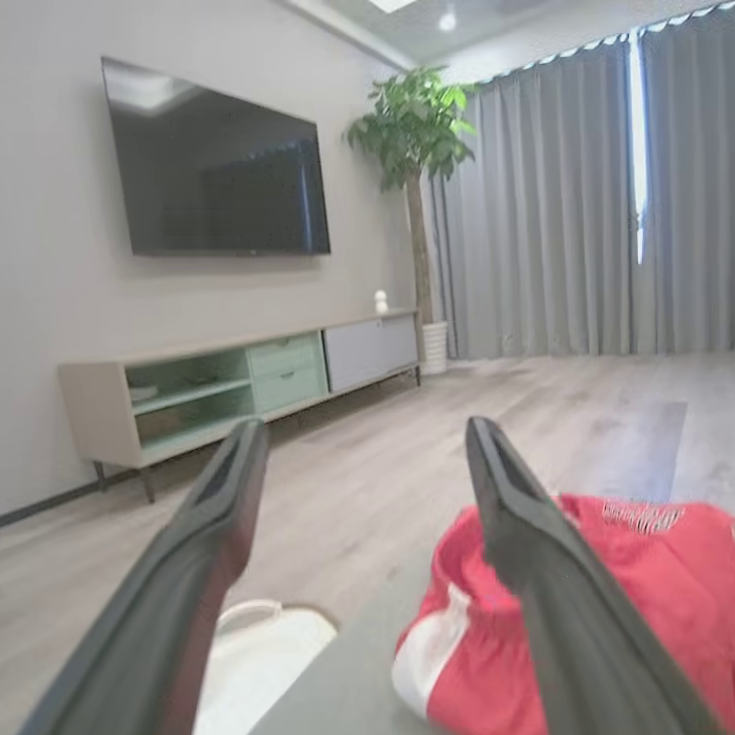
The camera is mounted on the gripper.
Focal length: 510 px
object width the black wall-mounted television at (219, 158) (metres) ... 0.72
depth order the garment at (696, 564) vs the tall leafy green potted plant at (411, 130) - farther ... tall leafy green potted plant
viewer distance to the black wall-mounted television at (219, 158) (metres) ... 2.23
